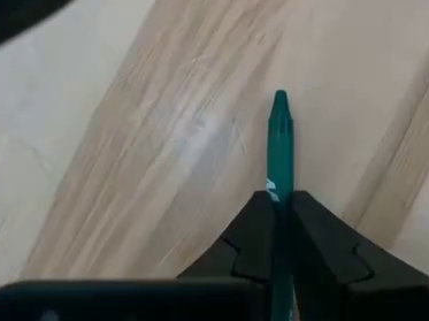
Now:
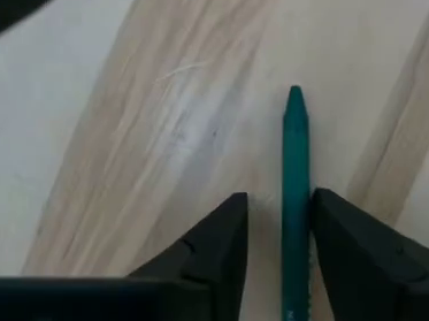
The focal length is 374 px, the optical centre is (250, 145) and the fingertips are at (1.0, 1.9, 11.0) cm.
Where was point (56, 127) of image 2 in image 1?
[79, 106]
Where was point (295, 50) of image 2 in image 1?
[313, 48]
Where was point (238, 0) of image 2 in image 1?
out of view
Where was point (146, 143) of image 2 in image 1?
[166, 125]
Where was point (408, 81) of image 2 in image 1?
[424, 79]
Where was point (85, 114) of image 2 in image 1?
[108, 94]
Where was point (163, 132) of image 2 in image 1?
[183, 117]
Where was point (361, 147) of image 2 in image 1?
[374, 147]
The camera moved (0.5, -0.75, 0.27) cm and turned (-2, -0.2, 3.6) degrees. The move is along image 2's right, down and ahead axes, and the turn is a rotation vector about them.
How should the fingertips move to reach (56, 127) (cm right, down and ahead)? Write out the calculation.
In image 1: (79, 106)
Lens distortion: small
Corrected for the turn = (79, 106) rotated by (2, 0.2, -3.6) degrees = (77, 104)
Parallax in y = 104 - 127 = -23 px
Pixels from centre = 104 - 145 = -41 px
Depth = (focal length · move down - pixels from centre · move ahead) / parallax = (374 · (-0.75) - (-41) · 0.27) / (-23) = (-280.5 - (-11.07)) / (-23) = -269.43 / (-23) = 11.7 cm
Right of the camera = (x - centre x) · depth / focal length = (56 - 250) · 11.7 / 374 = -6.1 cm
Down from the camera = (y - centre y) · depth / focal length = (127 - 145) · 11.7 / 374 = -0.6 cm
Offset = (right, down, depth) - fingertips = (-6.1, -0.6, 11.7) - (1.0, 1.9, 11.0) = (-7.1, -2.5, 0.7) cm
Would closing now pinch that exact spot? no
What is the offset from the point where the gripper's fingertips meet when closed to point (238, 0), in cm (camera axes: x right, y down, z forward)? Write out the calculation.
In image 1: out of view, so can't triangulate
Depth ≈ 11.3 cm
Right of the camera = (x - centre x) · depth / focal length = (238 - 250) · 11.3 / 374 = -0.4 cm
Down from the camera = (y - centre y) · depth / focal length = (0 - 145) · 11.3 / 374 = -4.4 cm
Offset = (right, down, depth) - fingertips = (-0.4, -4.4, 11.3) - (1.0, 1.9, 11.0) = (-1.4, -6.3, 0.3) cm
Would closing now pinch that exact spot? no
